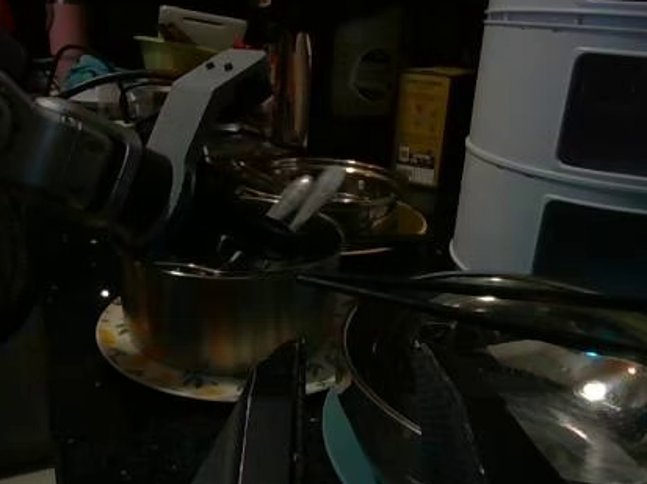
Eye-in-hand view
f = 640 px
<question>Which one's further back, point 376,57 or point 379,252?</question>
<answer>point 376,57</answer>
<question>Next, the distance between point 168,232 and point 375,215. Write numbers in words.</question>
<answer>two hundred sixty-eight millimetres</answer>
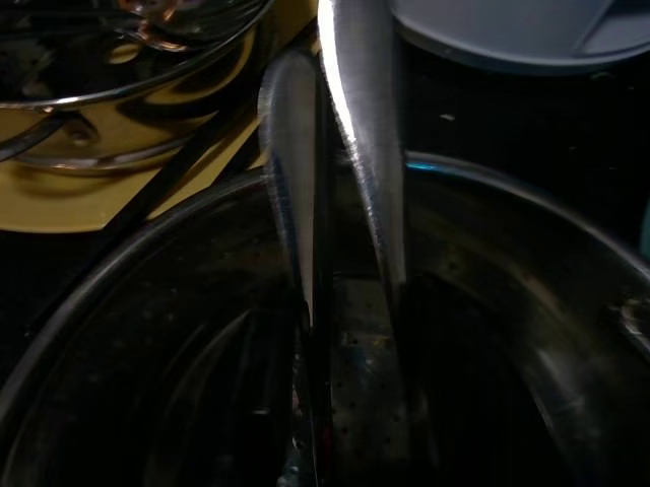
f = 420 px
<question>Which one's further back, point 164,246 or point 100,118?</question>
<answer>point 100,118</answer>
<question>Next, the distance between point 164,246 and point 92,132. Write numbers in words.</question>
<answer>eighty-one millimetres</answer>
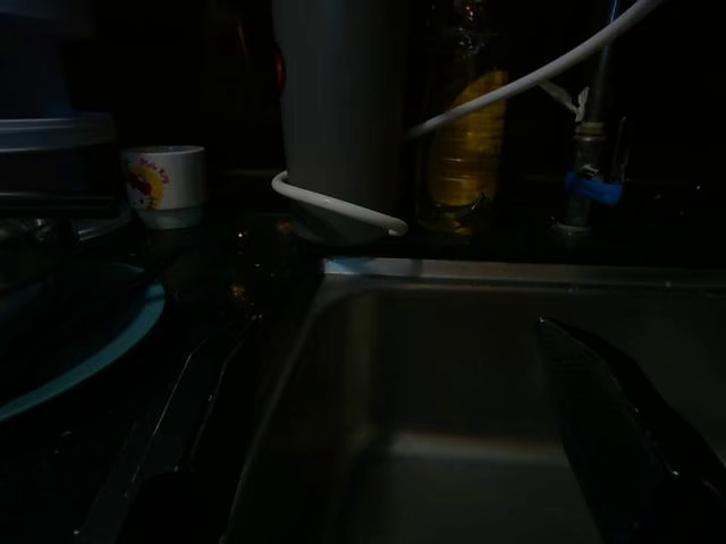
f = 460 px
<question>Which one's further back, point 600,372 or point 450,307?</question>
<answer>point 450,307</answer>
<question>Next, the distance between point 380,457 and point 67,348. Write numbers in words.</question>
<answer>three hundred nine millimetres</answer>
